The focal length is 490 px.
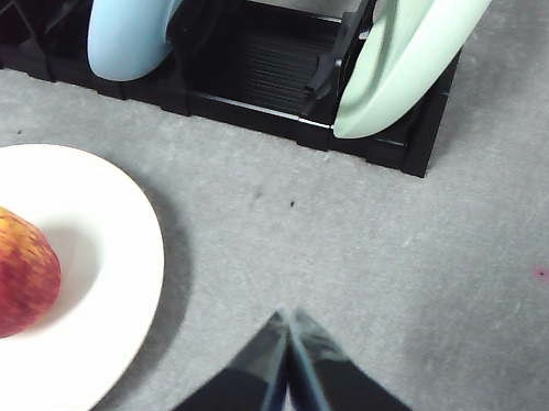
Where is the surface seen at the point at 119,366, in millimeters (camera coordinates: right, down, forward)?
(-83, 87, 266)

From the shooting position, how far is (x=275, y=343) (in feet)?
0.35

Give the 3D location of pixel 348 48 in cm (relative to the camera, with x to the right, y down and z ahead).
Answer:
(4.5, -9.5, 30.5)

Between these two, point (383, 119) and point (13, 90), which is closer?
point (383, 119)

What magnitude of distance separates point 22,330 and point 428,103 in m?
0.26

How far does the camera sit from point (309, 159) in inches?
13.82

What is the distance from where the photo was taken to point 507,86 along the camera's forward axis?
370 mm

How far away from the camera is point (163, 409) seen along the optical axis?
273mm

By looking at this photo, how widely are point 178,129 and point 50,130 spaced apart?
0.323ft

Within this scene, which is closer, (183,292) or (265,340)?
(265,340)

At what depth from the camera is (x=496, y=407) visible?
0.844ft

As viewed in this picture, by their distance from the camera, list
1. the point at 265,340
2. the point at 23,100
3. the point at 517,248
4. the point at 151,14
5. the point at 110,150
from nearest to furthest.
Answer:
1. the point at 265,340
2. the point at 151,14
3. the point at 517,248
4. the point at 110,150
5. the point at 23,100

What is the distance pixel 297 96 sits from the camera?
0.38 meters

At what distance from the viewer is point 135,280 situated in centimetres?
29.8

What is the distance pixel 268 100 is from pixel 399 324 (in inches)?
7.49

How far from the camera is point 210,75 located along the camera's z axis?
1.256 feet

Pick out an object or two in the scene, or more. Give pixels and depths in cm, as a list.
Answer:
- yellow plate (95, 329): 29.1 cm

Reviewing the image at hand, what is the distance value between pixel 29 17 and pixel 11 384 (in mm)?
249
